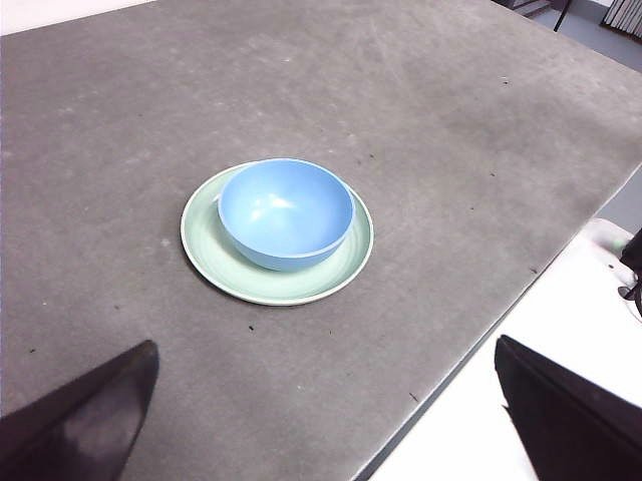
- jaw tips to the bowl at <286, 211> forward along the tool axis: 15 inches
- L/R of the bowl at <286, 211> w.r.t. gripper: left
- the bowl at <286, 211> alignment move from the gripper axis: left by 2 inches, down by 3 inches
